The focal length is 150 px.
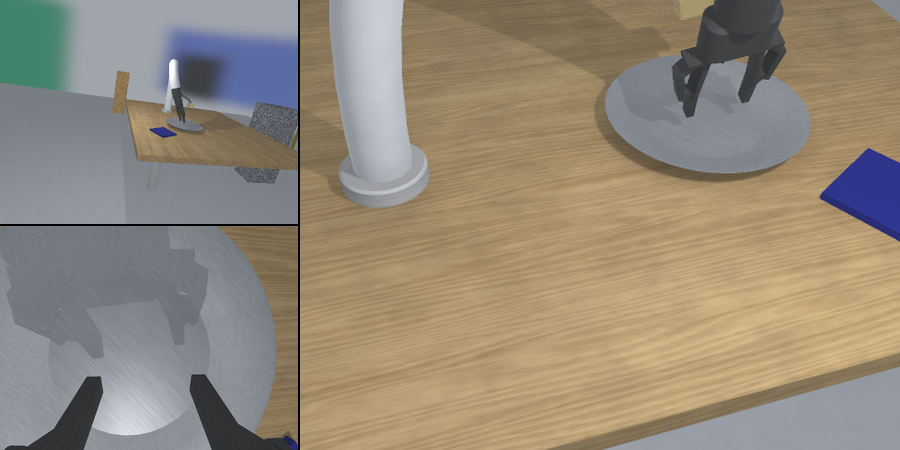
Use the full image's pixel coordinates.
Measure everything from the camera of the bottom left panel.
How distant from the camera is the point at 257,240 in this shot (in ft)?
0.50

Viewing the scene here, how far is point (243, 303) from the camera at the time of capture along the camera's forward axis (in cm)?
13.3

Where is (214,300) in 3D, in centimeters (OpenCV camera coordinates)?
(5.9, -3.3, 13.7)

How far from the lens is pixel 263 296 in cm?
12.9

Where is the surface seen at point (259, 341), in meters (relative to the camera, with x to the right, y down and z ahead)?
(0.098, 0.004, 0.135)

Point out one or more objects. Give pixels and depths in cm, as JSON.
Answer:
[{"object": "plate", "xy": [130, 332], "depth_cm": 13.0}]

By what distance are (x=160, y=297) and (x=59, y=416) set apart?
0.419 feet

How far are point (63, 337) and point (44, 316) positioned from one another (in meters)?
0.02

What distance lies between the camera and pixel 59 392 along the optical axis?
0.399 feet

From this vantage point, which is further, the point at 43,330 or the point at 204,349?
the point at 204,349

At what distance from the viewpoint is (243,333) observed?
13.7cm

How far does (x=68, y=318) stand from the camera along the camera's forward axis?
121mm

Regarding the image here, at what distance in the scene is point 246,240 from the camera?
0.495ft

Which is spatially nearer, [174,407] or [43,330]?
[43,330]

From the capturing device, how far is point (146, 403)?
13.5cm

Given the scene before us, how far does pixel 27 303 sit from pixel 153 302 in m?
0.09

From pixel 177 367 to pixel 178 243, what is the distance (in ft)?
0.34
